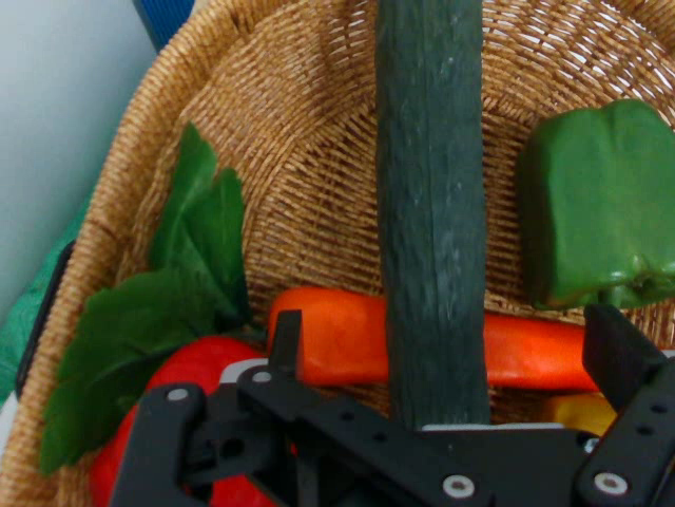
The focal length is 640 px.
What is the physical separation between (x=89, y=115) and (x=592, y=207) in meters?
0.393

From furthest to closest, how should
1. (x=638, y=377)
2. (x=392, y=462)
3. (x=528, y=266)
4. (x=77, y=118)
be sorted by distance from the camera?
(x=77, y=118) > (x=528, y=266) > (x=638, y=377) > (x=392, y=462)

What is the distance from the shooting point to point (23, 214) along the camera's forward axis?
1.499ft

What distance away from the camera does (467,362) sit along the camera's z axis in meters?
0.213

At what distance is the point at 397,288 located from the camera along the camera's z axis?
0.220 metres

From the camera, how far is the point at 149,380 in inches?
8.86

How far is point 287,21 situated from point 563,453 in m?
0.212

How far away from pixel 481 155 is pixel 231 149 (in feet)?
0.350

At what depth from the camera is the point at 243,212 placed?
0.857 feet

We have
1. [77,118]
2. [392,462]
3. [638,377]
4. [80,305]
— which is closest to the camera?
[392,462]

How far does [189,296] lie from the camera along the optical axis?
0.236 meters

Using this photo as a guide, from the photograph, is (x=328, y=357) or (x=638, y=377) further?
(x=328, y=357)

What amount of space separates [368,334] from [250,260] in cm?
7.0

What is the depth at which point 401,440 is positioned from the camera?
10.6 centimetres

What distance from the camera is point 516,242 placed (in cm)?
28.2

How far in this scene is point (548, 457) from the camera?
11.0 centimetres

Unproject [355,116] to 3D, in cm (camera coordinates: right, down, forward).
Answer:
(0.8, -6.3, 29.4)

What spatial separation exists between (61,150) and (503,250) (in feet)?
1.133

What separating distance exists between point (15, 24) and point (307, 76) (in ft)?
0.751

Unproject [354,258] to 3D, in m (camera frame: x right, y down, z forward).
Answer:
(0.007, 0.002, 0.279)

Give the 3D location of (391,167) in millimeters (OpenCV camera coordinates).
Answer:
(19, -30, 221)

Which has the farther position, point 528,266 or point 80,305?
point 528,266

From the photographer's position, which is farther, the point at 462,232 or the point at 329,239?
the point at 329,239
